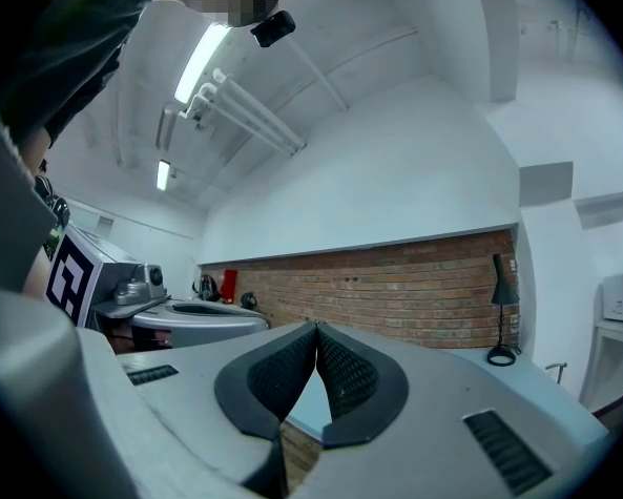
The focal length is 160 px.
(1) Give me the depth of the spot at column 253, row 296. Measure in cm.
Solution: 172.7
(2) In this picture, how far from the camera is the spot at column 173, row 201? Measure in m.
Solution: 3.477
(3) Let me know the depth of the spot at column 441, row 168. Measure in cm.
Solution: 73.2
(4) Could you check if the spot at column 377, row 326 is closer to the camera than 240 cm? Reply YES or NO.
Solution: YES
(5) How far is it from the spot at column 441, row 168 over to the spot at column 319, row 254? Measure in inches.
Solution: 45.0
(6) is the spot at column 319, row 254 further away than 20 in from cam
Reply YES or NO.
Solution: YES
